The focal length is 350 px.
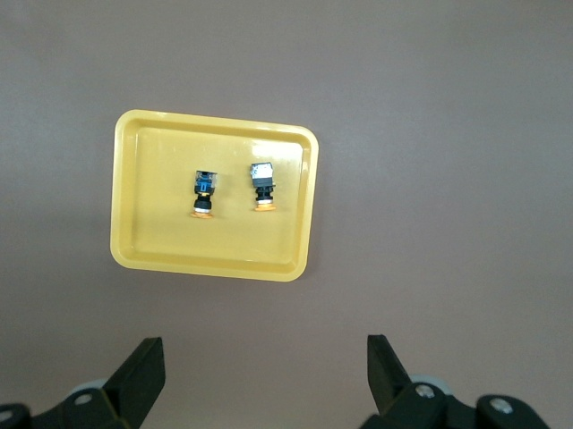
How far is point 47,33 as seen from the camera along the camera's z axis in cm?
56.0

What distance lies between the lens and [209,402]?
0.639m

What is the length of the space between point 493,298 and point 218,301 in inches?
19.78

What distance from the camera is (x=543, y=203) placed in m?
0.615

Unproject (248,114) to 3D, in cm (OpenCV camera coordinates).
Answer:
(-6.8, -17.1, 58.4)

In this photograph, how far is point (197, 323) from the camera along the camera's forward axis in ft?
2.040

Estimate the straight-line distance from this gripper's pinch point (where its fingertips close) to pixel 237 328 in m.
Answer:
0.490

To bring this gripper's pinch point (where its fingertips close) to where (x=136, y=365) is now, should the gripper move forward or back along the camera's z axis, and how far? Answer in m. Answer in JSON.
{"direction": "back", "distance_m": 0.040}

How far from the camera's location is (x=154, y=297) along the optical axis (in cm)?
61.4

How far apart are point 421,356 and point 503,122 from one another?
44.5 cm

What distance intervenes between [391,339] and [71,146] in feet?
2.163

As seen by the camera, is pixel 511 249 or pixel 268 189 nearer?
pixel 268 189

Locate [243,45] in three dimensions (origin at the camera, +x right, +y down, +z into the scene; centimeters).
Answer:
(-7.4, -28.4, 57.1)

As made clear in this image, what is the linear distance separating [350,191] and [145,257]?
1.218 ft

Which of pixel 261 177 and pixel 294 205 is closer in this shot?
pixel 261 177

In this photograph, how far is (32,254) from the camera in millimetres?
600

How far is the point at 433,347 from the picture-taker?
640 mm

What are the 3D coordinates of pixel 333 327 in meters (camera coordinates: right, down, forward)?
(0.082, 0.204, 0.630)

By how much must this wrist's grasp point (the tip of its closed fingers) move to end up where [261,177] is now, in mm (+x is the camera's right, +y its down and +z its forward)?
(-33, -123, 403)

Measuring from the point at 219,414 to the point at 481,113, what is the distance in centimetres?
72.0

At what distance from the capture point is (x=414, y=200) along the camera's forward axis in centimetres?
60.9

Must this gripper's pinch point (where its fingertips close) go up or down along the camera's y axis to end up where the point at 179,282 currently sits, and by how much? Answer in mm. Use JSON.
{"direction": "down", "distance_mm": 59}

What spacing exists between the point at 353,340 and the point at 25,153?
0.659 m

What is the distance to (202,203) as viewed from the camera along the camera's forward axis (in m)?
0.570

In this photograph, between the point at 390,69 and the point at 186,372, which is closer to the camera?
the point at 390,69
